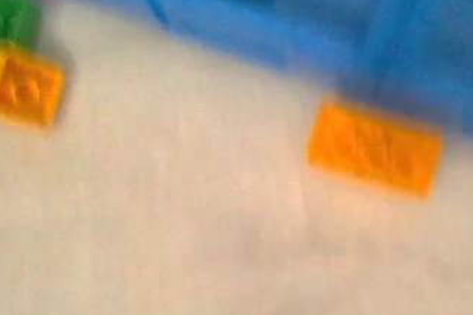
### If the orange lego at [375, 148] is the target, which direction of camera turn would correct the aim, left or right?
Right.

### If this image were displayed normally, would the part of the blue tray at [405, 2] show up on the right or left half?
Right.

